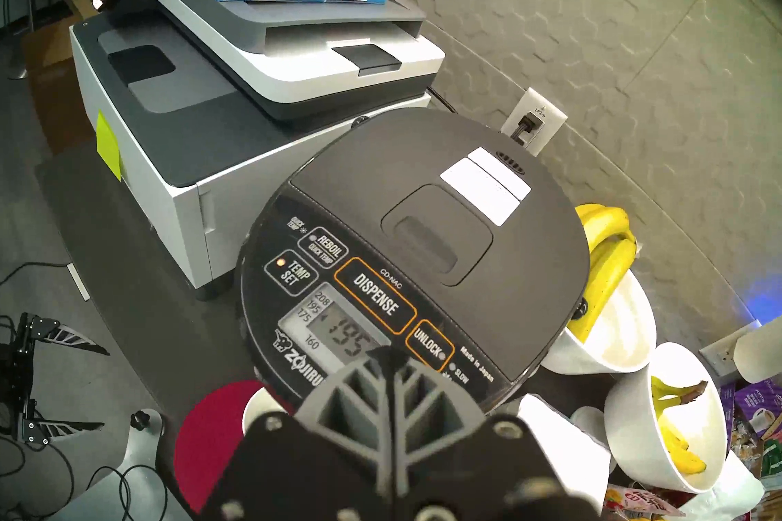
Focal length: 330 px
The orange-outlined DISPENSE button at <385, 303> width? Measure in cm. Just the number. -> 1.7
